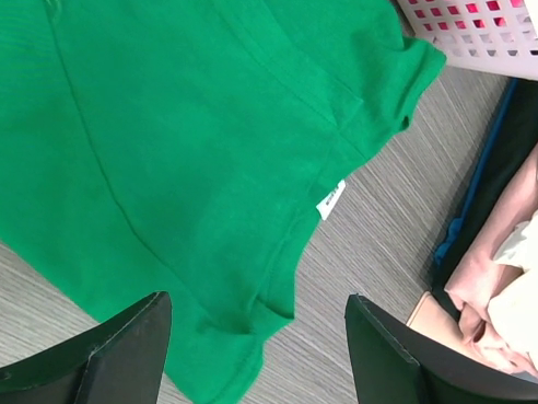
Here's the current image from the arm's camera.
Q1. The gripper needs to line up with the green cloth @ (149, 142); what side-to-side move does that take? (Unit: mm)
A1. The horizontal offset in the image from the tool tip to the green cloth @ (149, 142) is 52mm left.

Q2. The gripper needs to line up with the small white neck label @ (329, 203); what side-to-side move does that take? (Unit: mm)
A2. The horizontal offset in the image from the tool tip to the small white neck label @ (329, 203) is 45mm right.

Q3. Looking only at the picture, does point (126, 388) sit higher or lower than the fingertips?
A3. In the picture, point (126, 388) appears lower than the fingertips.

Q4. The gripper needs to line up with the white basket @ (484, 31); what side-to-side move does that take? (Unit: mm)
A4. The horizontal offset in the image from the tool tip to the white basket @ (484, 31) is 127mm right.

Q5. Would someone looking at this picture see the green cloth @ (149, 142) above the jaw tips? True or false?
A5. True.

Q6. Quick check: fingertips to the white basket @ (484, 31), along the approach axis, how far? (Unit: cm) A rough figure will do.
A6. Along the tool axis, the white basket @ (484, 31) sits beyond the tool tip by 17cm.

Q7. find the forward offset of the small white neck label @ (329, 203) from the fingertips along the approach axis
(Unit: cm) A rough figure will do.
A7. The approach-axis offset between the TCP and the small white neck label @ (329, 203) is 12cm.

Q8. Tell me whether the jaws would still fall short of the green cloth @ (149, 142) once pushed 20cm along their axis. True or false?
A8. False.

